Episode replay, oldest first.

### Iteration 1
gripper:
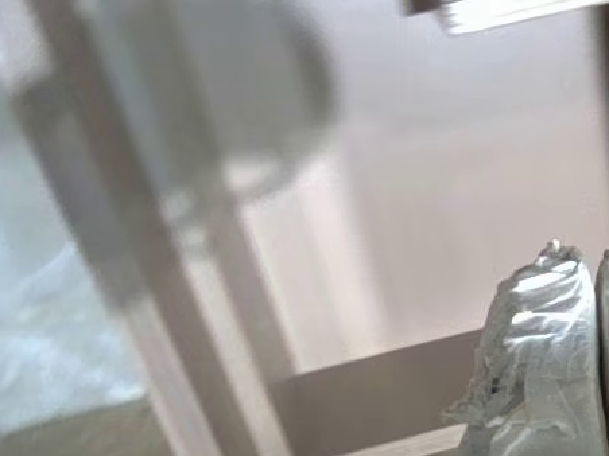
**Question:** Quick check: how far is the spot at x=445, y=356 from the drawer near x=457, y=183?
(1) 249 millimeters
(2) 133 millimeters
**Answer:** (2)

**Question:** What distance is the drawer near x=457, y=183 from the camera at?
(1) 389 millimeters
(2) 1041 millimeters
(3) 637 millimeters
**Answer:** (3)


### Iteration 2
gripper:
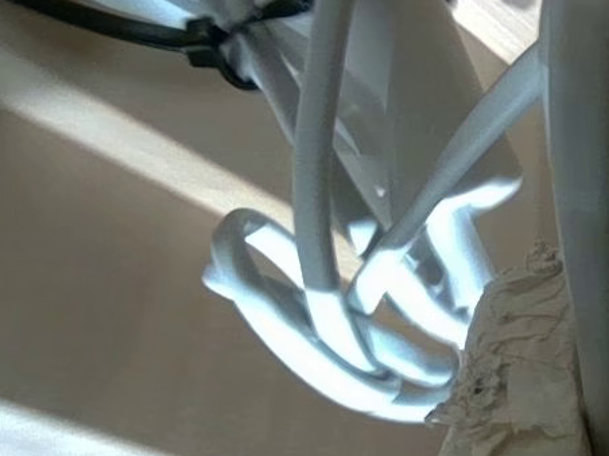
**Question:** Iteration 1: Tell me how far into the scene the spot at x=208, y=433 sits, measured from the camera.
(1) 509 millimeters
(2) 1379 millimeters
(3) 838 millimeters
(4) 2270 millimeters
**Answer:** (1)

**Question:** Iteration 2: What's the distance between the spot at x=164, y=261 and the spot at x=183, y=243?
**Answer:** 8 millimeters


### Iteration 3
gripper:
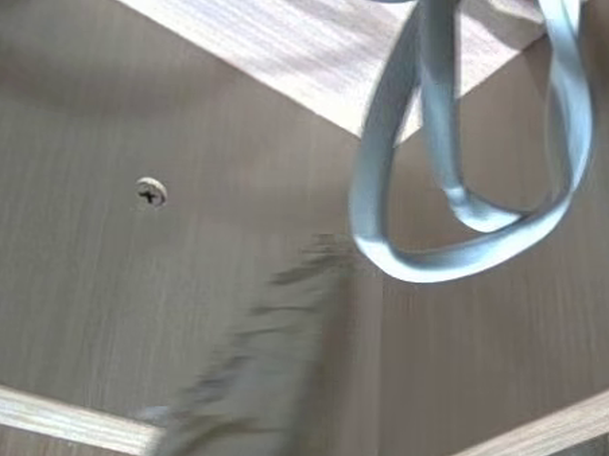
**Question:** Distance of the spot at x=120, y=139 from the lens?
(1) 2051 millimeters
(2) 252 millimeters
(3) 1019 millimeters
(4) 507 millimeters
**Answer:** (2)

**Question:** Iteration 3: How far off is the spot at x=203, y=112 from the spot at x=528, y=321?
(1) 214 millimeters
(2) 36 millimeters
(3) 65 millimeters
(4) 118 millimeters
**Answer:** (4)

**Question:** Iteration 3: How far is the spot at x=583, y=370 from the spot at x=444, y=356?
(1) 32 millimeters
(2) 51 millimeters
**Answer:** (2)

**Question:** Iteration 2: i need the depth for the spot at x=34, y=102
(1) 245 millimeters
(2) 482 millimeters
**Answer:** (1)

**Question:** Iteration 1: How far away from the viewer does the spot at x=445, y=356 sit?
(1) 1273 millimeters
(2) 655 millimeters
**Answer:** (2)

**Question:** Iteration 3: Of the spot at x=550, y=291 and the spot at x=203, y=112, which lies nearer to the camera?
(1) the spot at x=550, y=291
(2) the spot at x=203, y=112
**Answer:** (1)

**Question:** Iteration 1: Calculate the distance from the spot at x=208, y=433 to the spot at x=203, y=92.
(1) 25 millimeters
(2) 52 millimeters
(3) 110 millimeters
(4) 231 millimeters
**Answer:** (4)

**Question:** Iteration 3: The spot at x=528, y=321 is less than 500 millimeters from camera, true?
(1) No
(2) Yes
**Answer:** (2)

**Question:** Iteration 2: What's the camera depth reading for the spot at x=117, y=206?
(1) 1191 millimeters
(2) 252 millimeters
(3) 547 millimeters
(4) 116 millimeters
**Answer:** (2)

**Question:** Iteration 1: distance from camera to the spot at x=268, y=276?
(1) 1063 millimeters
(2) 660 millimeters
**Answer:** (2)

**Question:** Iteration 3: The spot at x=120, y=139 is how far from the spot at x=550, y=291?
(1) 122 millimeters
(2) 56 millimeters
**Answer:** (1)

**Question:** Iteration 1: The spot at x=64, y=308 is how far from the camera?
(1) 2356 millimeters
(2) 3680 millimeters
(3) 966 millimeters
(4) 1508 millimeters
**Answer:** (3)

